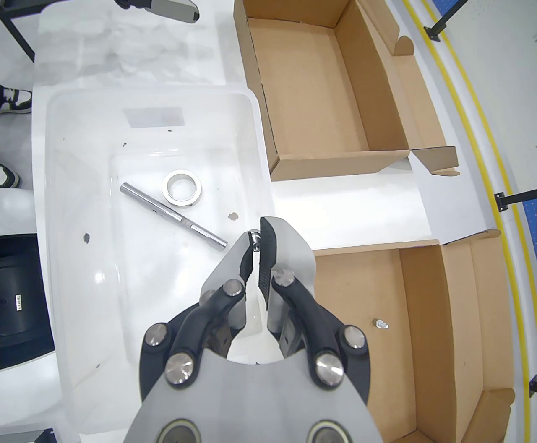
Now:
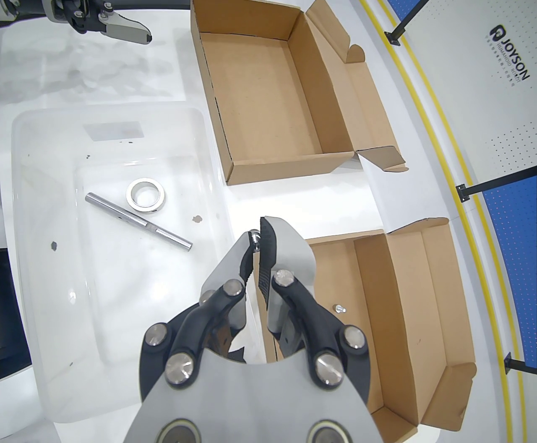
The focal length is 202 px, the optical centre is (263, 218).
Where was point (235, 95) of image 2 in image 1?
[277, 85]
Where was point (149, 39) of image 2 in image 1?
[196, 17]
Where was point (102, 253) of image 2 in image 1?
[135, 247]
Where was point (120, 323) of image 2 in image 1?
[150, 323]
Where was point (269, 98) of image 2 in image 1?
[312, 89]
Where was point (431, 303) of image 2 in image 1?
[476, 323]
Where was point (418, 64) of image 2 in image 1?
[459, 62]
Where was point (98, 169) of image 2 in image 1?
[134, 158]
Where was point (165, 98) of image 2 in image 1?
[204, 86]
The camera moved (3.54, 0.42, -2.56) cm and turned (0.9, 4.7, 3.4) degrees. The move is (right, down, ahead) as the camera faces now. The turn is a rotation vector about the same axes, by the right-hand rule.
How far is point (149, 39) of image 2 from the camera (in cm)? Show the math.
Same point in image 1: (196, 17)
Lens distortion: too large to triangulate
Depth by eye ≈ 23.1 cm
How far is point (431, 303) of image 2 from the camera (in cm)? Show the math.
Same point in image 1: (476, 323)
Lens distortion: too large to triangulate
Depth by eye ≈ 40.7 cm
